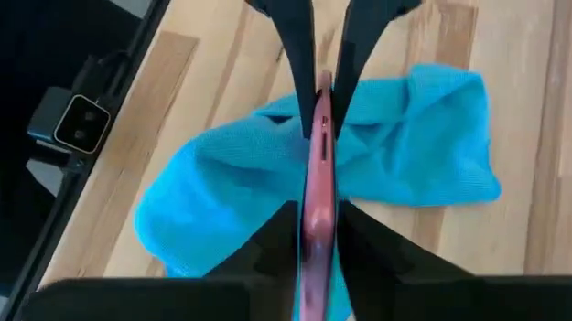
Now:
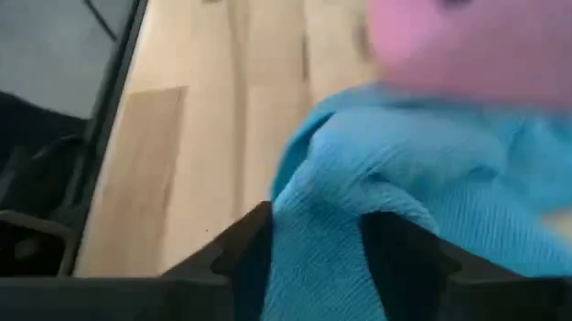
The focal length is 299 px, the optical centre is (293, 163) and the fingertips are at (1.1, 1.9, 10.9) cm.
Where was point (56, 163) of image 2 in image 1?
[108, 69]
